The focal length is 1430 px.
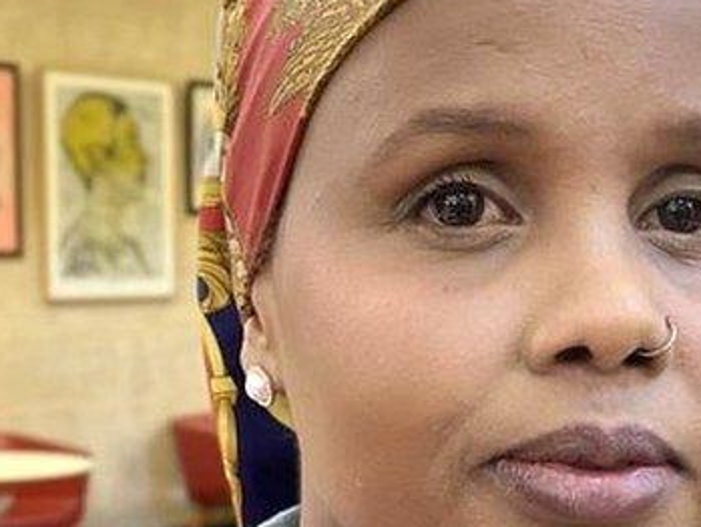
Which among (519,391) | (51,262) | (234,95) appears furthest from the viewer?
(51,262)

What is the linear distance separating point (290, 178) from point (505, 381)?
17 centimetres

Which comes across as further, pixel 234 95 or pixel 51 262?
pixel 51 262

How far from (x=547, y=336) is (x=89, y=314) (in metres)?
7.39

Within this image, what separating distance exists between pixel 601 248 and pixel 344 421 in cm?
15

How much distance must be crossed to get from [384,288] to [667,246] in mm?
147

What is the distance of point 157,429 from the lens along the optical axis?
26.8ft

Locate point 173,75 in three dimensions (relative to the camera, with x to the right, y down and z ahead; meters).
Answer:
(-0.99, -1.05, 8.18)

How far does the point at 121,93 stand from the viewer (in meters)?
7.92

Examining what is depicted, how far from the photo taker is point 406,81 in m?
0.69

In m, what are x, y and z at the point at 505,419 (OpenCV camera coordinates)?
(0.07, 0.07, 0.64)

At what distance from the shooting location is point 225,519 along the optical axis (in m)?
8.26

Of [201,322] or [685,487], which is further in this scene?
[201,322]

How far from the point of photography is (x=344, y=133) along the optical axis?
0.71m

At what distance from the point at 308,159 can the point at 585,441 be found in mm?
206

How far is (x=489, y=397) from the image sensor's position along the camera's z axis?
0.64m

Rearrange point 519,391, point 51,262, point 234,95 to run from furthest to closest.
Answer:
point 51,262, point 234,95, point 519,391

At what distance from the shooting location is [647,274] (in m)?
0.67

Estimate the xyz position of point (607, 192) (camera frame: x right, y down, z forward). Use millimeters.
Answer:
(122, -34, 676)

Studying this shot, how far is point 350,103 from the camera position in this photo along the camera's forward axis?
2.33 ft

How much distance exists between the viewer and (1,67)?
7.47m

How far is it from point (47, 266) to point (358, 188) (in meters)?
7.16

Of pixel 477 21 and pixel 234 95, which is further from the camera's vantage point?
pixel 234 95
